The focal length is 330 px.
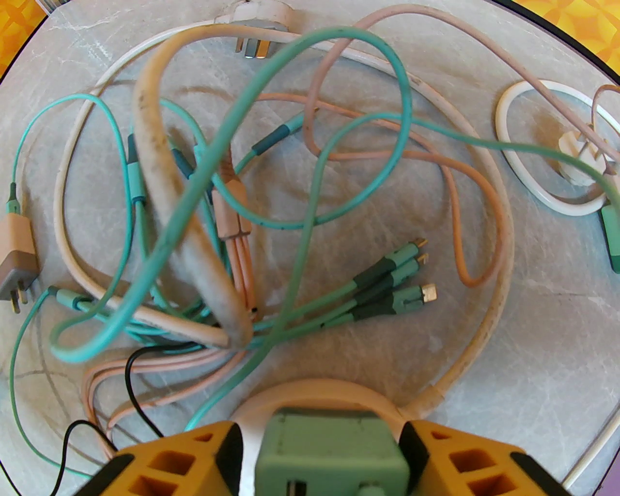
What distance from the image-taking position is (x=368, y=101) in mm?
154

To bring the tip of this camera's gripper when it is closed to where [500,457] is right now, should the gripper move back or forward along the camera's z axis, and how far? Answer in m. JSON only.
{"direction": "back", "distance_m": 0.030}

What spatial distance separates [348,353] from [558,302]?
0.123 meters

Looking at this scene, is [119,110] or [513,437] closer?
[513,437]

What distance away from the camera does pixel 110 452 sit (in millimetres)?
136

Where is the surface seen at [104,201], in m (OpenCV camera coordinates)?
(-0.120, -0.038, 0.155)

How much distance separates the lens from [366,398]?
12.0 centimetres

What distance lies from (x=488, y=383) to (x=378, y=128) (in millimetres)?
142

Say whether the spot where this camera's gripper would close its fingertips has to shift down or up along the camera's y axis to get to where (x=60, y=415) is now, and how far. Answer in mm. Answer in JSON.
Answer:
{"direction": "down", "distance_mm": 50}

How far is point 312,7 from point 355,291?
0.190 m

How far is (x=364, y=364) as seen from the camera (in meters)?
0.141

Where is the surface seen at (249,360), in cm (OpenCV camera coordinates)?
(-2.8, 4.3, 14.2)

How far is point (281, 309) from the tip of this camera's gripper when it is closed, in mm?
63

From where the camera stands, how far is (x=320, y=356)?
0.466ft

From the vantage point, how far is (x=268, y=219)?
0.477ft

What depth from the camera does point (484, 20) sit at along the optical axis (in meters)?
0.161

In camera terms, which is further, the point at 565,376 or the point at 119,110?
the point at 119,110

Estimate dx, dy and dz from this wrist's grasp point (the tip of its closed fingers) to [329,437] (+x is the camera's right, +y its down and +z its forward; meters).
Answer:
(0.003, -0.001, -0.008)

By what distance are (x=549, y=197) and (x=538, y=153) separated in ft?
0.101

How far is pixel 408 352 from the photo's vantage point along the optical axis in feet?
0.462

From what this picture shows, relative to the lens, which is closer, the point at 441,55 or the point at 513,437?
the point at 513,437

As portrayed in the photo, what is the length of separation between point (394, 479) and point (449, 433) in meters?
0.021

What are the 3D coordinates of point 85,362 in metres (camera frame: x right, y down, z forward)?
(-0.131, 0.055, 0.145)

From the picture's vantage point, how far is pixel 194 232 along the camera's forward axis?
0.060 meters

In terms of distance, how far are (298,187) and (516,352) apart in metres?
0.139
